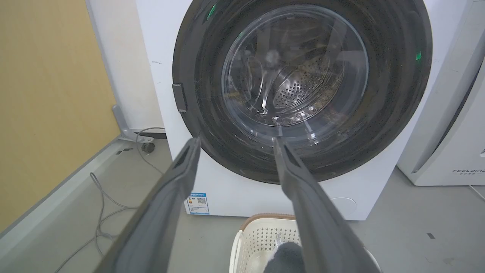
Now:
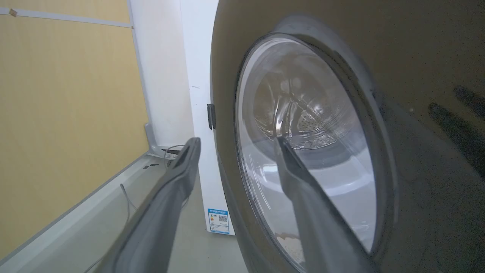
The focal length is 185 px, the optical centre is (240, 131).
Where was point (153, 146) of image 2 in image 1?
[124, 130]
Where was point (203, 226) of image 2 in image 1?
[183, 209]
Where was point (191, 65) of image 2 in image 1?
[148, 35]
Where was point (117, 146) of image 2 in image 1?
[81, 133]
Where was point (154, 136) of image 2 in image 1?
[125, 118]
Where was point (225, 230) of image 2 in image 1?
[205, 211]
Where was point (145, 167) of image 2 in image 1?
[118, 152]
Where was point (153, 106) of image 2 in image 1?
[119, 86]
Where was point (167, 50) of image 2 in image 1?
[128, 21]
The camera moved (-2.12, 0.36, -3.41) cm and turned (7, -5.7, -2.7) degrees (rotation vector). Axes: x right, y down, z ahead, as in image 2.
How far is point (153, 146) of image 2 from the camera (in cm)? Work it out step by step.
In image 1: (124, 130)
Lens distortion: small
With the camera's turn undone = (124, 130) rotated by (-7, 5.7, 2.7) degrees = (147, 147)
Disparity in x = 147 - 153 = -6 px, too small to triangulate
Estimated depth ~ 116.7 cm
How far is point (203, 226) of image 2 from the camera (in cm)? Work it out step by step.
In image 1: (183, 209)
Lens distortion: small
With the camera's turn undone = (183, 209) rotated by (-7, 5.7, 2.7) degrees = (196, 232)
Disparity in x = 196 - 203 = -7 px, too small to triangulate
Estimated depth ~ 72.0 cm
